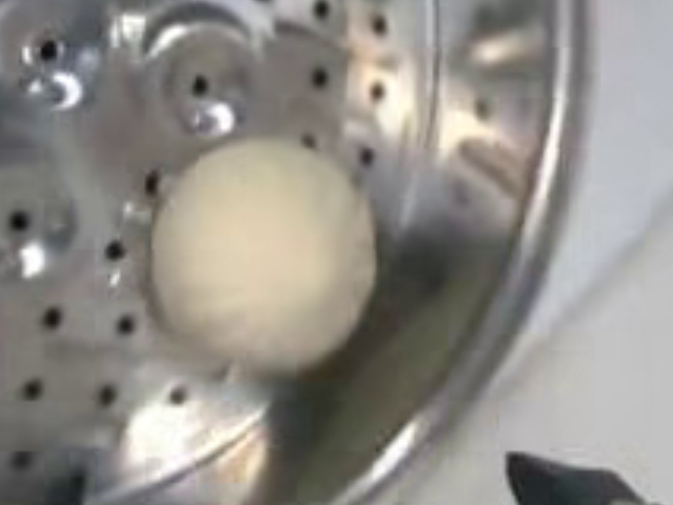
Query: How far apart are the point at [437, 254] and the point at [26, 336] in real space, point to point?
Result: 13.6 centimetres.
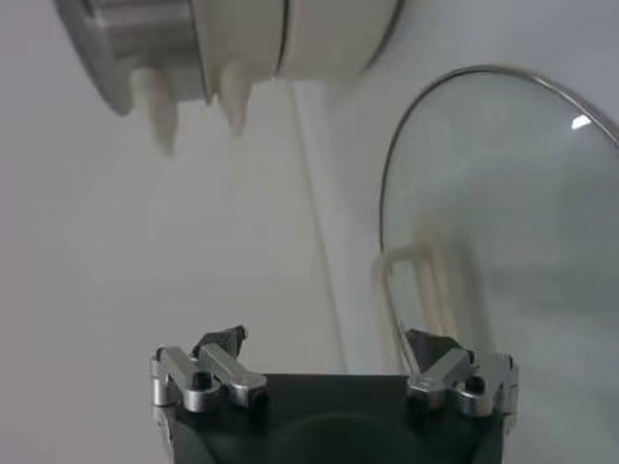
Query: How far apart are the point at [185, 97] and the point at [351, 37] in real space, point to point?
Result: 12.7 centimetres.
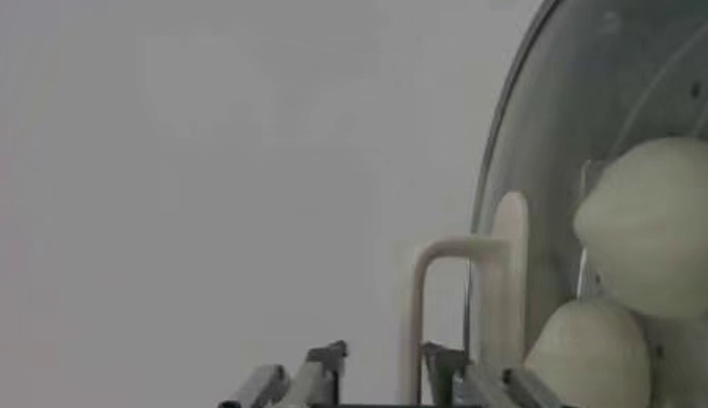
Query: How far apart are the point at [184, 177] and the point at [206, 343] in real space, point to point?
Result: 16.8 centimetres.
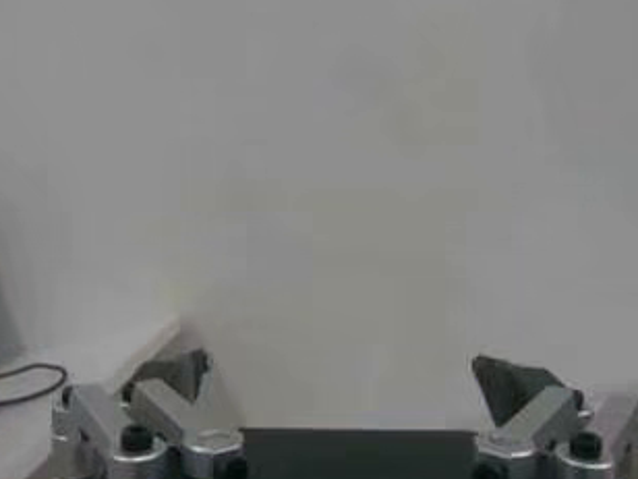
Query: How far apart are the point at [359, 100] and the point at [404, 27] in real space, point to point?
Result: 8.6 centimetres.
